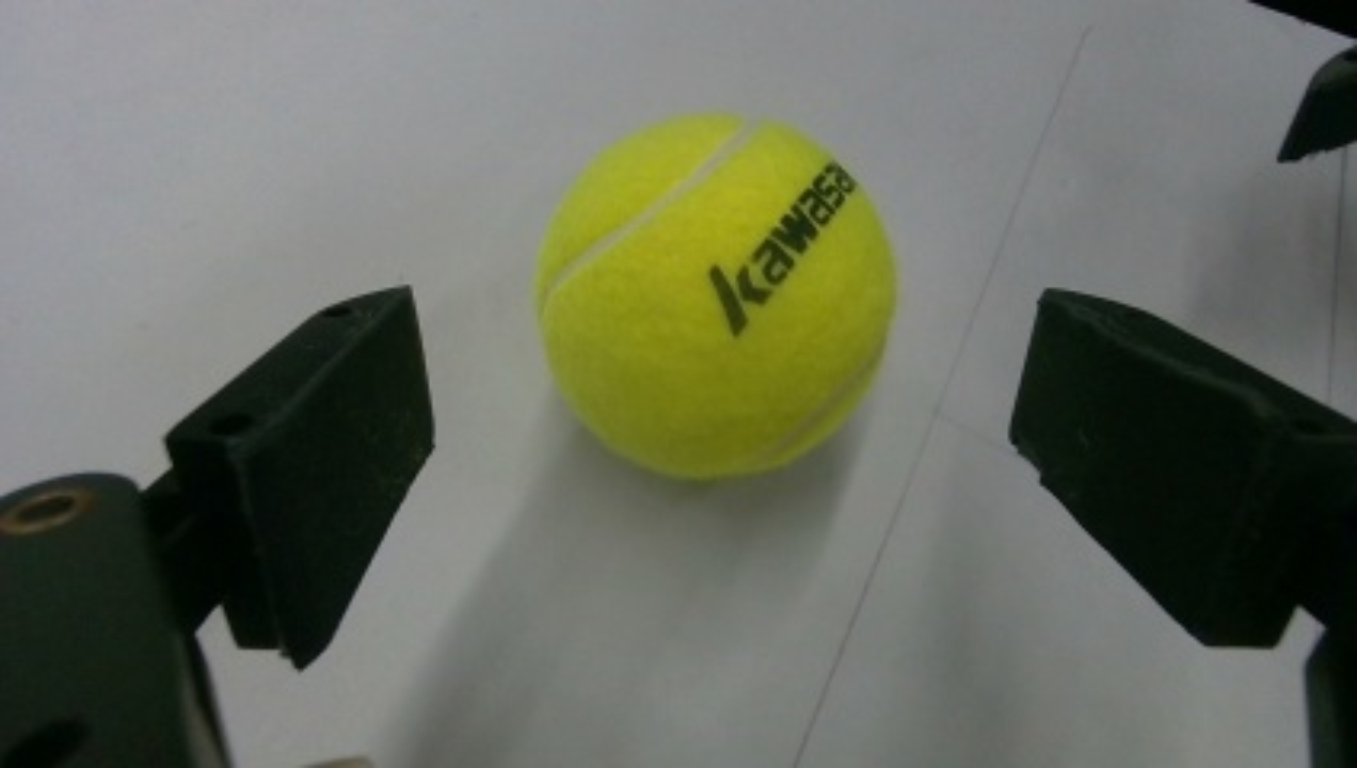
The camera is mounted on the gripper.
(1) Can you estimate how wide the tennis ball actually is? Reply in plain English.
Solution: Looks like 5.8 cm.
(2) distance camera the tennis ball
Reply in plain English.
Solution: The tennis ball sits about 9.9 cm away.
